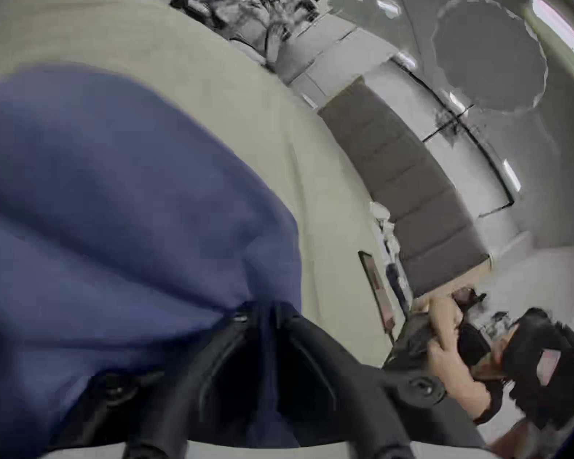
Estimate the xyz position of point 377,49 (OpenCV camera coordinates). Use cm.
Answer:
(129.5, -235.2, 188.7)

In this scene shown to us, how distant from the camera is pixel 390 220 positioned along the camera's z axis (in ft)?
2.638

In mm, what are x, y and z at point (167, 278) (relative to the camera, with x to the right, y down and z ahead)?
(-60, 26, 92)

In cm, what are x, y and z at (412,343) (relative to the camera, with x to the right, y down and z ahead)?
(41.5, 37.8, 53.9)

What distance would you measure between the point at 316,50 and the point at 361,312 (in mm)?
3769

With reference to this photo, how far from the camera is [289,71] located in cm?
281.4

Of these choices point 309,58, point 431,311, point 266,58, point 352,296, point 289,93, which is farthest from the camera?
point 309,58

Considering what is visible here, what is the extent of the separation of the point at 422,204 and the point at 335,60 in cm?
283.0

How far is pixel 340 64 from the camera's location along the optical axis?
7.358 ft

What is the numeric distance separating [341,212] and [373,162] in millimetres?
603

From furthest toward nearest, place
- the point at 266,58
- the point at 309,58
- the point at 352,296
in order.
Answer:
1. the point at 309,58
2. the point at 266,58
3. the point at 352,296

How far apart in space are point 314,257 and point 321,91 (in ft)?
9.668

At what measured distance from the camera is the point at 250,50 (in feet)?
5.512

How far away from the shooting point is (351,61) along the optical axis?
84.32 inches

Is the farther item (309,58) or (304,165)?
(309,58)

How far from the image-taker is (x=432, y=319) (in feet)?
1.714

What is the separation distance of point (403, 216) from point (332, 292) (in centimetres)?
69.1

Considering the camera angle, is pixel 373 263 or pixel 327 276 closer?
pixel 327 276

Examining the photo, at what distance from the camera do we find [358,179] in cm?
83.5

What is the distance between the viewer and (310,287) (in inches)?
8.31

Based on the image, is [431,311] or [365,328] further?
[431,311]

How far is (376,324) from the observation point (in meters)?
0.301

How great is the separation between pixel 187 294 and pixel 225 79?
0.393 meters
